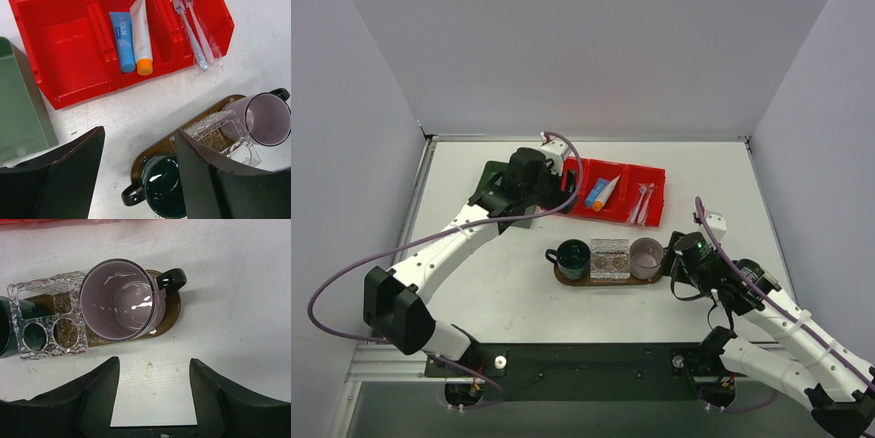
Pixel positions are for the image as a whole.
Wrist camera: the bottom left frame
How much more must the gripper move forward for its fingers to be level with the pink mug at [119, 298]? 14.4 cm
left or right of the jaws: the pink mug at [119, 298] left
